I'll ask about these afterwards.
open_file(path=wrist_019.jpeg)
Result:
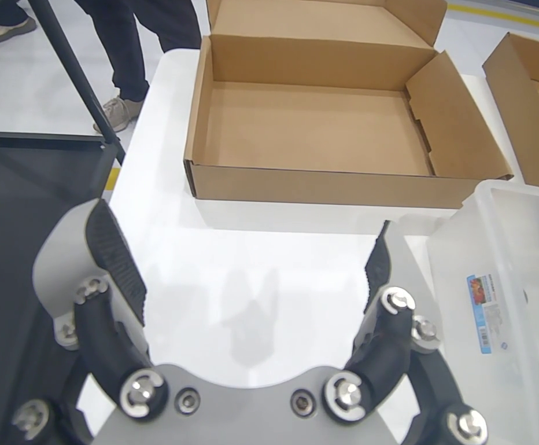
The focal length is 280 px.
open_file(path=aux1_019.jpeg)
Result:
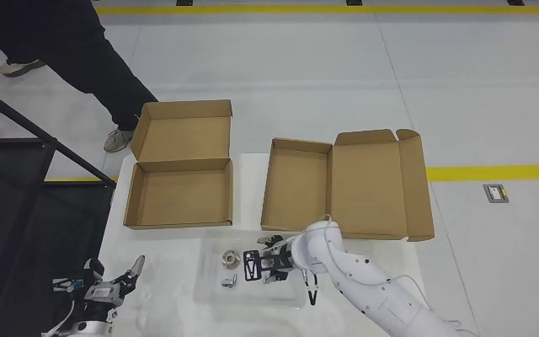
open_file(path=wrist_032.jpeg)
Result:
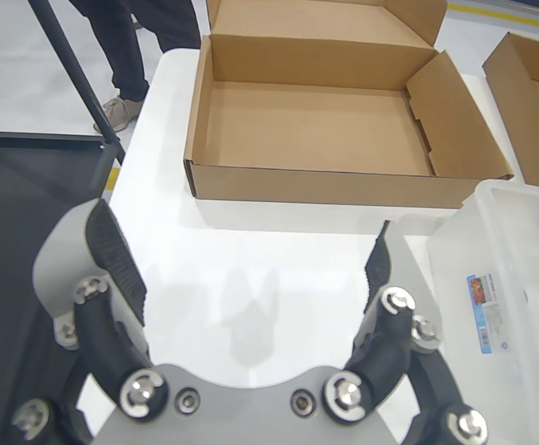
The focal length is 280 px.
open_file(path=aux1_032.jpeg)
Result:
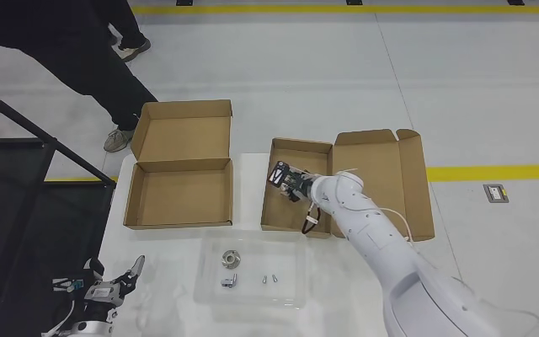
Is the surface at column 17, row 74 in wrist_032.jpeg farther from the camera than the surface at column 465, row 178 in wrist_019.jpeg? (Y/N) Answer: Y.
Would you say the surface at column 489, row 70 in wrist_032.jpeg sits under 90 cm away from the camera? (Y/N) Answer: Y.
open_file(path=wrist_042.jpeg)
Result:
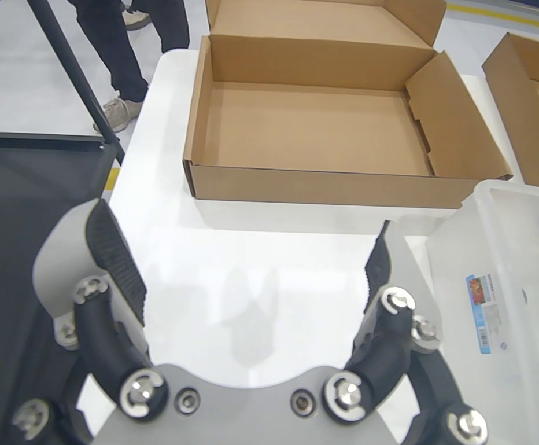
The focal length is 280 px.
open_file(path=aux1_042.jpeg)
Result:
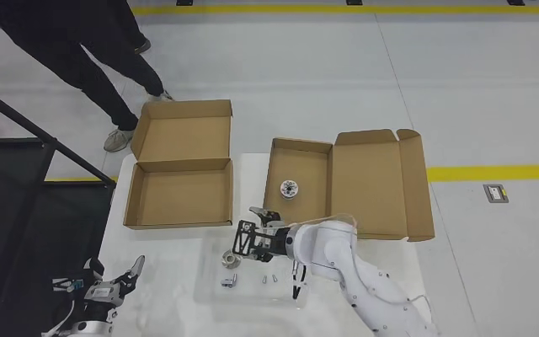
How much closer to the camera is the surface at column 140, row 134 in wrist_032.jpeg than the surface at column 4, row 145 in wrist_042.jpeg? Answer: 19.8 cm.
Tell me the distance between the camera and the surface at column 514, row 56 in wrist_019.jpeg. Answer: 41.3 cm.
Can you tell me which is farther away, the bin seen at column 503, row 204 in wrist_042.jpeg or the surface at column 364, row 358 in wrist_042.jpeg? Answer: The bin seen at column 503, row 204 in wrist_042.jpeg.
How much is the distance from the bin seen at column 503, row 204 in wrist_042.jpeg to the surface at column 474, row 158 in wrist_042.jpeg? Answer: 8.6 cm.
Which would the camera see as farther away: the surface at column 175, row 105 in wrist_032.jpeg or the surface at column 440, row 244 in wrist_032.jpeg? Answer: The surface at column 175, row 105 in wrist_032.jpeg.
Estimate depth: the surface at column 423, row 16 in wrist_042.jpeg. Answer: 40.4 cm.
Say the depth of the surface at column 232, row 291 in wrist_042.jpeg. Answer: 26.2 cm.
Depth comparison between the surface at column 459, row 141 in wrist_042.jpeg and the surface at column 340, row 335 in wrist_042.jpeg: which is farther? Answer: The surface at column 459, row 141 in wrist_042.jpeg.
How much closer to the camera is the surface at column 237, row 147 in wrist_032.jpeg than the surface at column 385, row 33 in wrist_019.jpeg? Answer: 6.4 cm.
